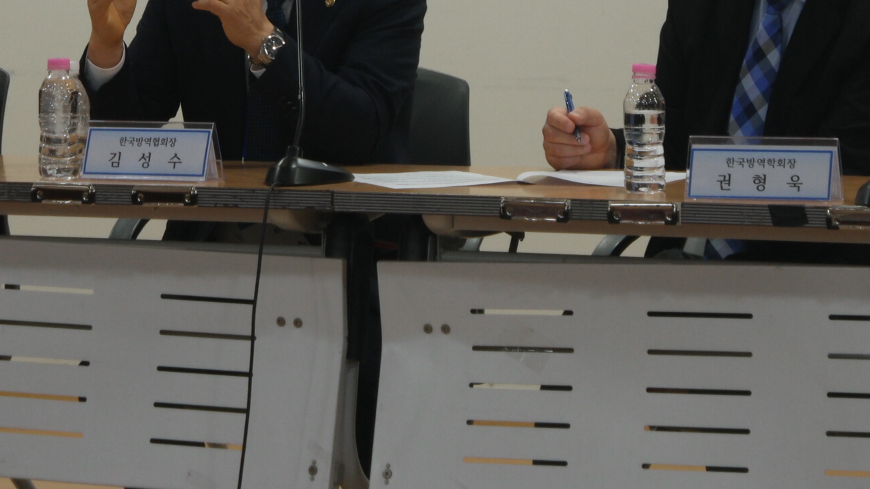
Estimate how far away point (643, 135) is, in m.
6.319
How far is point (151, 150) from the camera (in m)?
6.617
